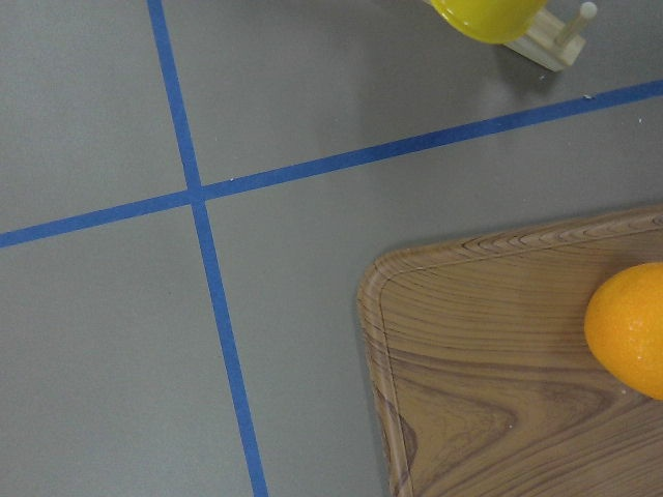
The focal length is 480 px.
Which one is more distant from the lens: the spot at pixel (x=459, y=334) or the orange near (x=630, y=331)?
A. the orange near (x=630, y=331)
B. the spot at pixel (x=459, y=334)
B. the spot at pixel (x=459, y=334)
